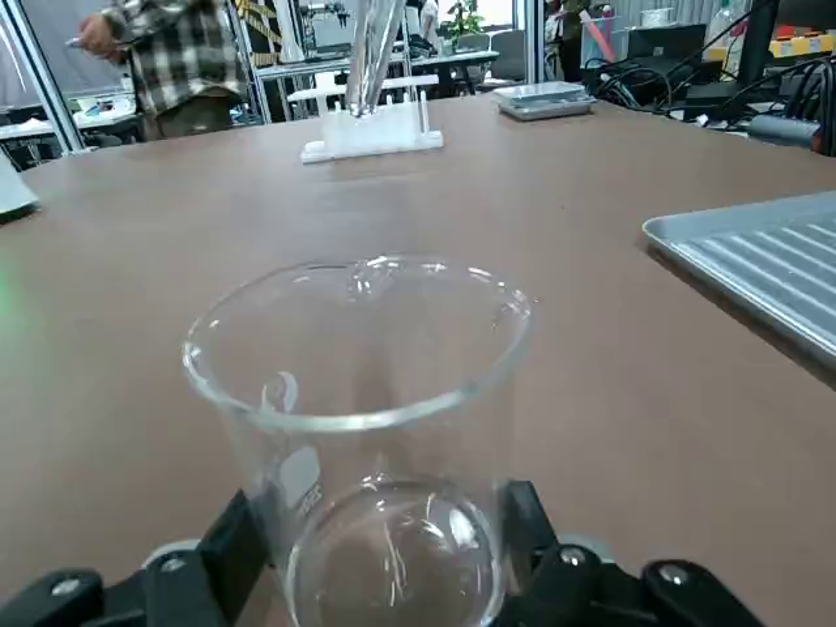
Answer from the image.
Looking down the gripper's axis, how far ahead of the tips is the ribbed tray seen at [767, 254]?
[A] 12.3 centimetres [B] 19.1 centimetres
B
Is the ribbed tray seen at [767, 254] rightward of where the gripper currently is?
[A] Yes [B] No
A
